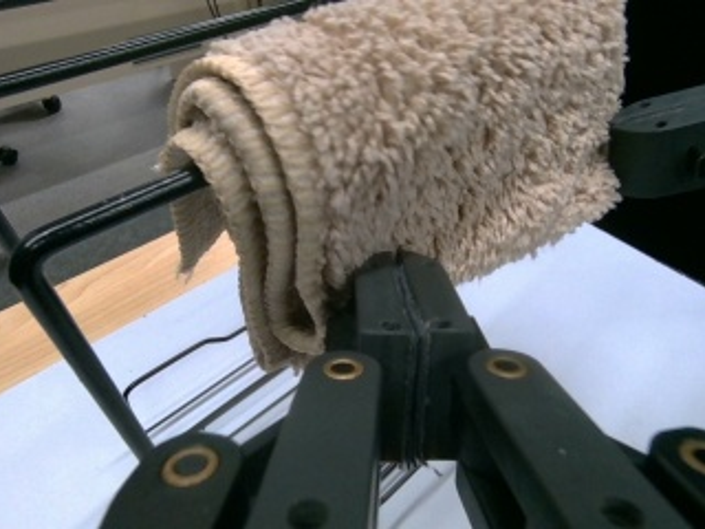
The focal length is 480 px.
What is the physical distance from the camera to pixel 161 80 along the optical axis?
193.9 centimetres

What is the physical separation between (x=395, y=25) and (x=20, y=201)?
5.225 feet

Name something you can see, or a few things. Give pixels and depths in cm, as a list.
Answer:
- towel [428,122]: 11.4 cm

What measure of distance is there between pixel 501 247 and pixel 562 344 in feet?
0.933

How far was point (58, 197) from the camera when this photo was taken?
139.0 centimetres

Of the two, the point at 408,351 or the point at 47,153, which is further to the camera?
the point at 47,153

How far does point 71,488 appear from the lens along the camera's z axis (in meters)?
0.285

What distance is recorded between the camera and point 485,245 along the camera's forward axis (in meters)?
0.140

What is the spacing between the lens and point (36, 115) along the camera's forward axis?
5.521 ft

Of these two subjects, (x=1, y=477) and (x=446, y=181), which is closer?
(x=446, y=181)

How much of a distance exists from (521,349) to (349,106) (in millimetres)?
321

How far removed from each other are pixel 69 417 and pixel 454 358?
0.328 metres

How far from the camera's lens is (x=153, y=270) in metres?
0.436

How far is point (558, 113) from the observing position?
0.136 m

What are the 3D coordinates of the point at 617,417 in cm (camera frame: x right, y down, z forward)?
(19.1, 11.0, 34.4)

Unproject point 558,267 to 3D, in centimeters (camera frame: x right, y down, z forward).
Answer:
(19.3, 0.3, 45.0)

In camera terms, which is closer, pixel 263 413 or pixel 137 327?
pixel 263 413

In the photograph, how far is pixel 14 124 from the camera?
5.369 feet
